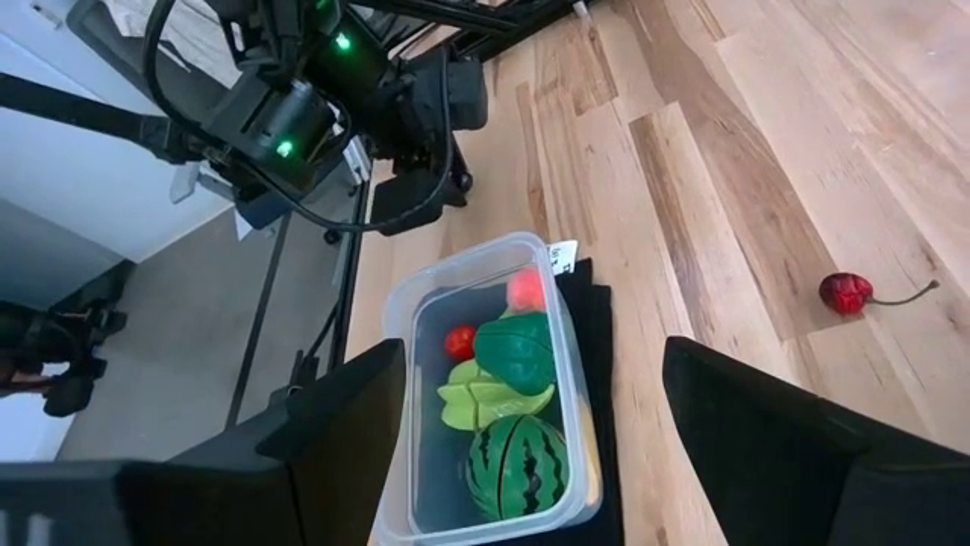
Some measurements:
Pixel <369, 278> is 0 mm above the work surface.
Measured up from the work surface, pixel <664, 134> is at 0 mm.
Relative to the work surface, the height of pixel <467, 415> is 47 mm.
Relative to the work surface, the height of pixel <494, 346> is 77 mm.
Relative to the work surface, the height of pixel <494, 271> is 69 mm.
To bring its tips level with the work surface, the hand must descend 208 mm.
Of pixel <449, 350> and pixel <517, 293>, pixel <449, 350> is lower.
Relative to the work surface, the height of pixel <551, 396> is 46 mm.
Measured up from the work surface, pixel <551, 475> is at 60 mm.
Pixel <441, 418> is 35 mm above the work surface.
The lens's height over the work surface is 301 mm.
